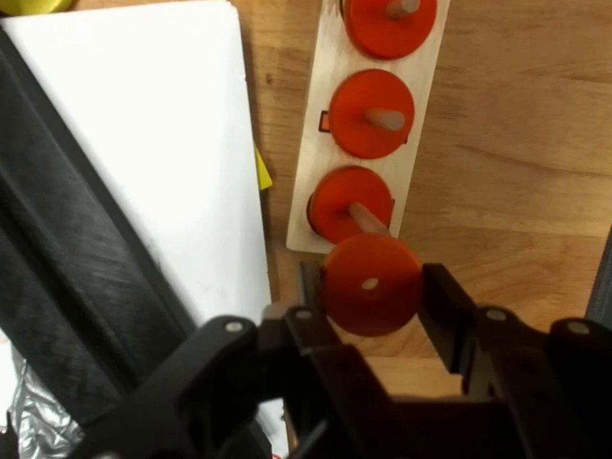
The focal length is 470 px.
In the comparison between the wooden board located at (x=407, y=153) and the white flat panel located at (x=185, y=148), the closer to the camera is the white flat panel.
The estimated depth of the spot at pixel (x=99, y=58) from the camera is 0.174 m.
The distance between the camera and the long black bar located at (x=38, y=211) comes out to 0.173 m.
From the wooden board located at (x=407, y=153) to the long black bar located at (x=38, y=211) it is 0.157 m.
